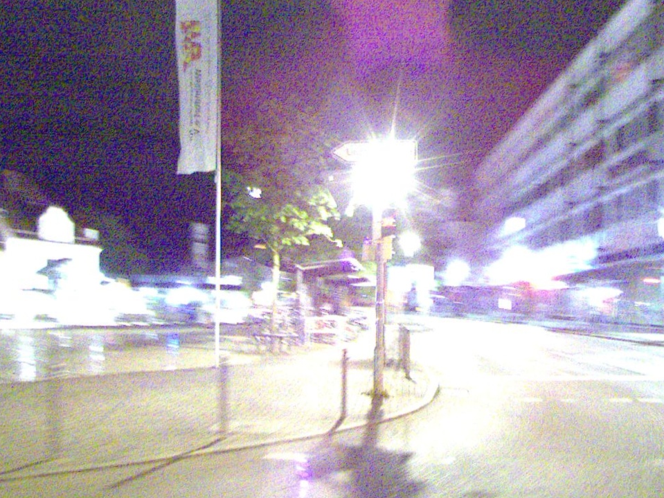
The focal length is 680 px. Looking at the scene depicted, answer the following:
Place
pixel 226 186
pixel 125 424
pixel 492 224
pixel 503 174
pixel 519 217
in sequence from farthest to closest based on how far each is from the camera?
pixel 492 224 → pixel 503 174 → pixel 519 217 → pixel 226 186 → pixel 125 424

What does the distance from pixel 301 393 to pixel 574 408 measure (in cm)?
391

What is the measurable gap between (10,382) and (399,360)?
7.56 m

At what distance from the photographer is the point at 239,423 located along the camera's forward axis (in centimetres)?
795

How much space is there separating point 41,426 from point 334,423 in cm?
336

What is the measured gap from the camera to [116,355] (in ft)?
48.9

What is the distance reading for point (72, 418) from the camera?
811 centimetres

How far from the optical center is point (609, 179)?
35862 millimetres

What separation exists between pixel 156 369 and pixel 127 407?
3656 millimetres

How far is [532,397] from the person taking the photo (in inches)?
398

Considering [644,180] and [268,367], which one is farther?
[644,180]

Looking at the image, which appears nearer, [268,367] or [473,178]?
[268,367]

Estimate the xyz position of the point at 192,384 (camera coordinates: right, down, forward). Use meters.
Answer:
(-2.22, 2.07, 10.78)

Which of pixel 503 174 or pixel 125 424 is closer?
pixel 125 424

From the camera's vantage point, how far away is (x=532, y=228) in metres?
52.8

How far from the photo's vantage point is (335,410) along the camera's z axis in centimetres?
888

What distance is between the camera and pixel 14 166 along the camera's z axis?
68.7m

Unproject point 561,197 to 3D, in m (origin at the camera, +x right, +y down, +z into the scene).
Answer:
(14.34, -3.05, 42.75)

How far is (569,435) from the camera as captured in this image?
7.46 metres

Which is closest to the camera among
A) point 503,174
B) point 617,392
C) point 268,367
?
point 617,392

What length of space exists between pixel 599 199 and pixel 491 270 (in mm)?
25206

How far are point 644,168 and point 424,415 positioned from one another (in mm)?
26331

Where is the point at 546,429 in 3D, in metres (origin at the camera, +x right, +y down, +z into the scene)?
(2.53, 2.05, 7.84)
